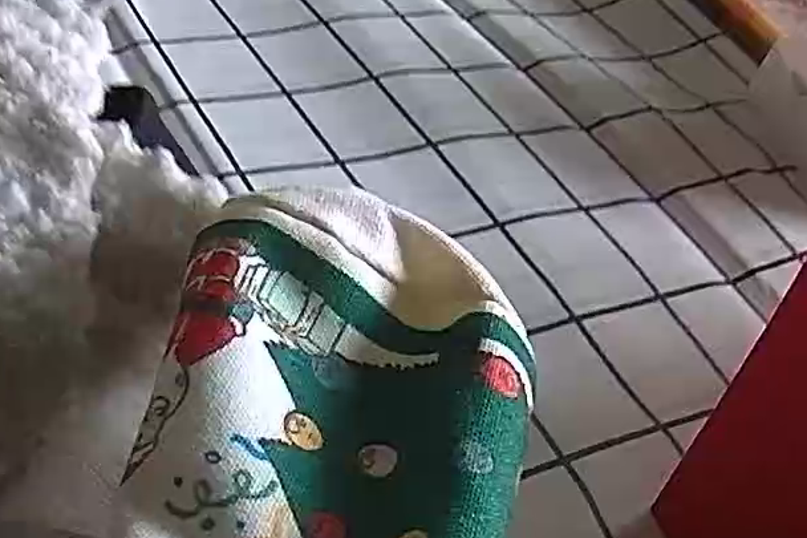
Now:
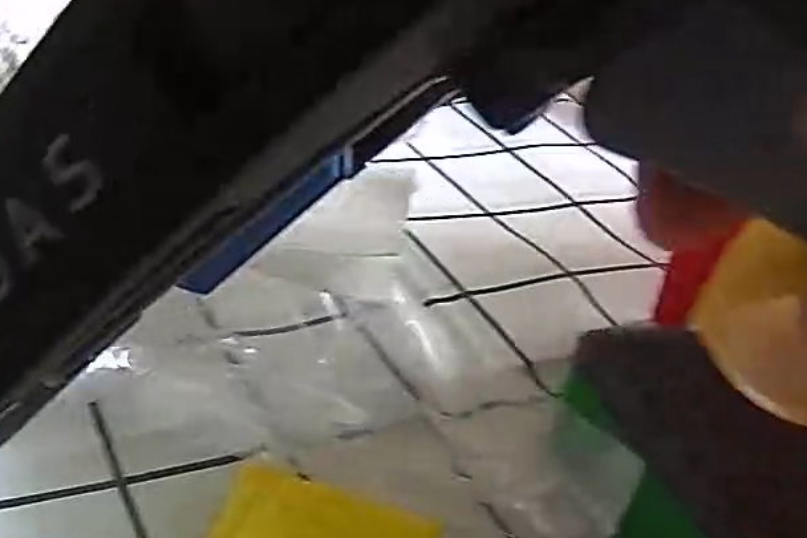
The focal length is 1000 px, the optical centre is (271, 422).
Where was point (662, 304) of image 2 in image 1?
[661, 505]
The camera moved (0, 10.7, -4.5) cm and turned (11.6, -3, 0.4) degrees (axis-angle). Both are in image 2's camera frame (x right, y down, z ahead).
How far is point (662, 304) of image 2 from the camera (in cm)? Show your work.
In image 1: (661, 505)
Lens distortion: too large to triangulate
Depth: about 28.4 cm
